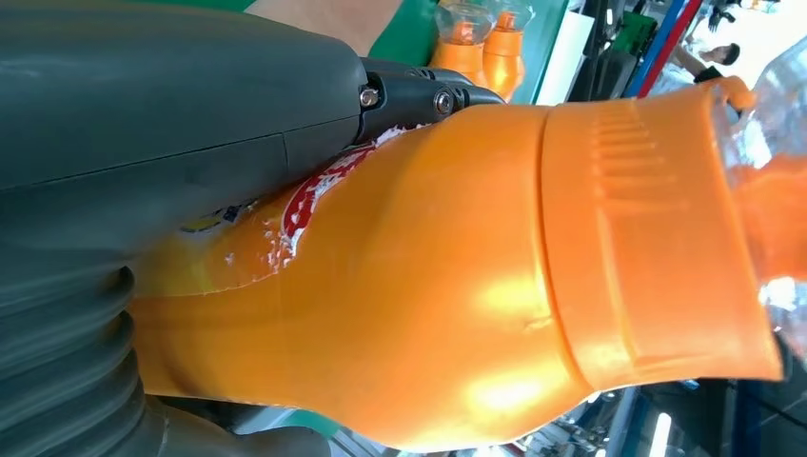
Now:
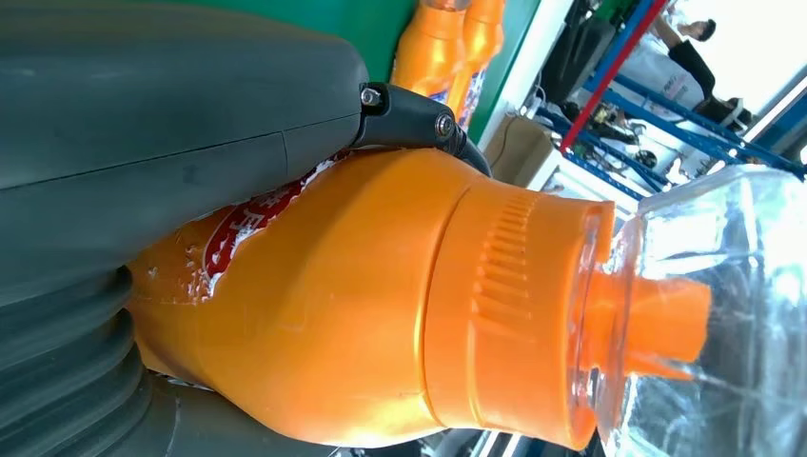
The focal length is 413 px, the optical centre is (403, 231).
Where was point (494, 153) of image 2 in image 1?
hidden
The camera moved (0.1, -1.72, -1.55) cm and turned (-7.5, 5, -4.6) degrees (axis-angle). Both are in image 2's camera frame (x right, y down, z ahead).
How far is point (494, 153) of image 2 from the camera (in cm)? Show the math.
In image 1: hidden, so can't triangulate
Depth by eye ~ 113.4 cm
